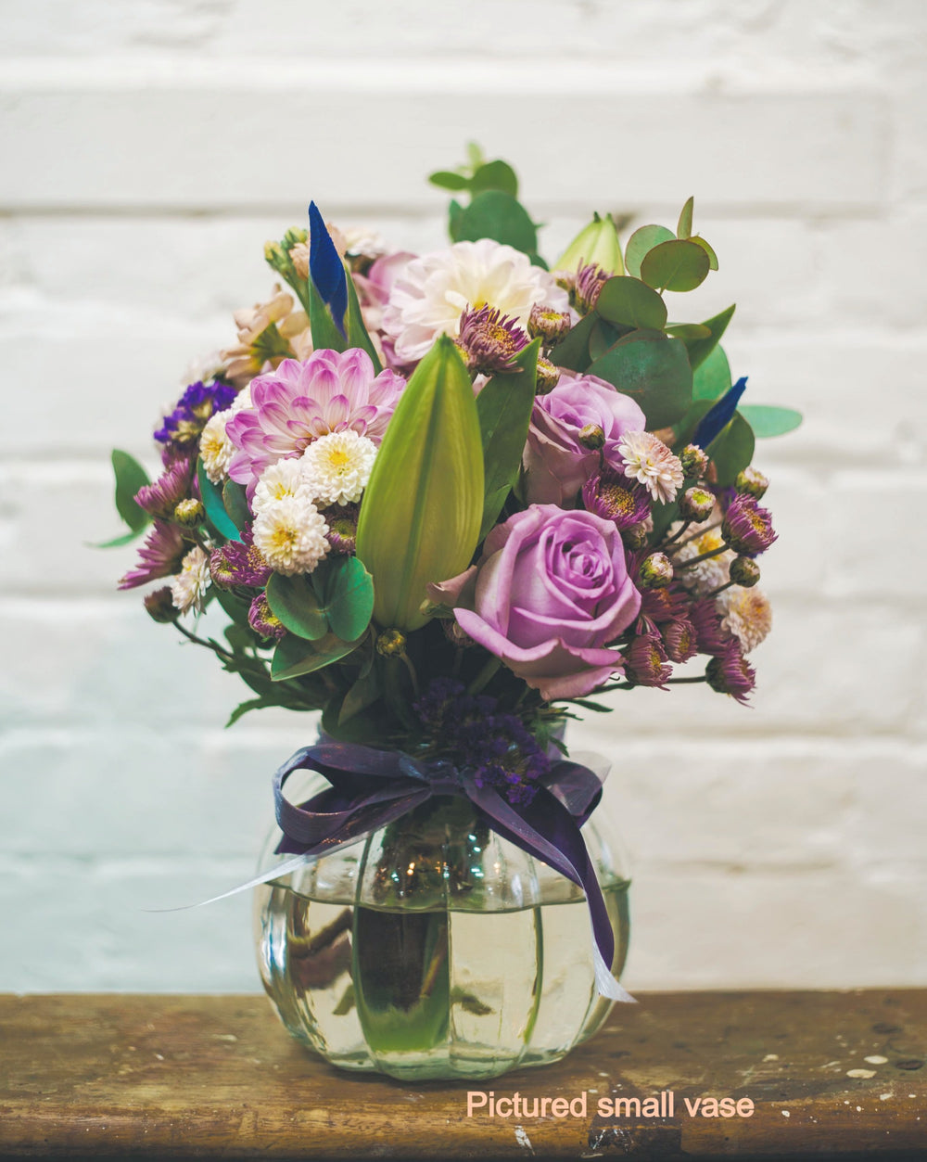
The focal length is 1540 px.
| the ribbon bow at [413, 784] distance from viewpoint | 0.542 m. |
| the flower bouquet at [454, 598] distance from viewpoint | 0.501 m. |
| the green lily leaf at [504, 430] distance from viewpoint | 0.515 m. |
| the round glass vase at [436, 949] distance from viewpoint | 0.540 m. |
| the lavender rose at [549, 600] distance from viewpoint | 0.485 m. |
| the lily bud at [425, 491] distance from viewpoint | 0.488 m. |
